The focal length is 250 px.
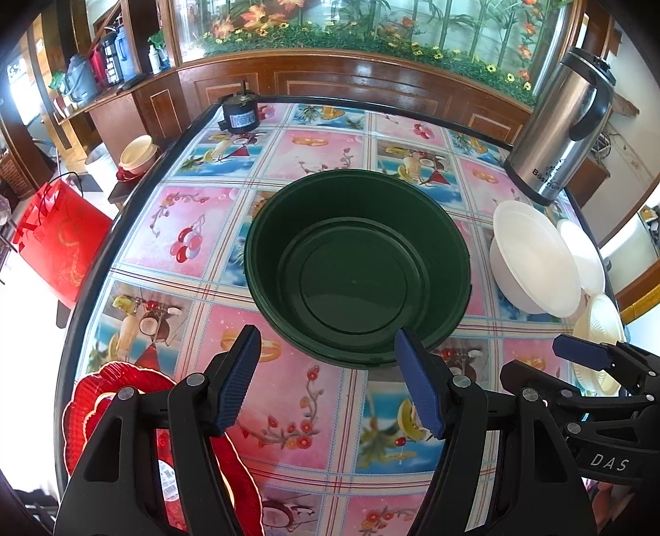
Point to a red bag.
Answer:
(57, 239)

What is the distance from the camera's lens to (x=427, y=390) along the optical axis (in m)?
0.07

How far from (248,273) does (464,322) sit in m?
0.20

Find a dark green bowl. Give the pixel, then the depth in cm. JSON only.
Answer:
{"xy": [356, 268], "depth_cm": 23.5}

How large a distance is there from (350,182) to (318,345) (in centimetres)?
15.1

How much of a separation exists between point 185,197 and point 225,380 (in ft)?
0.91

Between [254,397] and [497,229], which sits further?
[497,229]

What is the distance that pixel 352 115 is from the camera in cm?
38.0

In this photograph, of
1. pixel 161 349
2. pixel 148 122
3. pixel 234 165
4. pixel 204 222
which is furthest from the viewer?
pixel 148 122

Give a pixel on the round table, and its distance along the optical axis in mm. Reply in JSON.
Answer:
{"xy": [313, 412], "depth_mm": 174}

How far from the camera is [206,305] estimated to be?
0.692 feet

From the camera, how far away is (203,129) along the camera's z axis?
1.178ft

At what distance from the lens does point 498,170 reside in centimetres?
34.8

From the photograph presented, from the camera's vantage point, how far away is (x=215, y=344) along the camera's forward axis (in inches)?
7.67

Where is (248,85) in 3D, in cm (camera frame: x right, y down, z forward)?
(-34.8, -81.5, 86.5)

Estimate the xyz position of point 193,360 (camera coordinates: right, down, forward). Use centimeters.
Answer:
(-11.4, 7.7, 18.6)

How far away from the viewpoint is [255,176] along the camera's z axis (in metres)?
0.29

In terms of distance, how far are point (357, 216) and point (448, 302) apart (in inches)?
5.01

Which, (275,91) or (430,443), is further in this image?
(275,91)

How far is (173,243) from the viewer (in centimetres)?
24.1
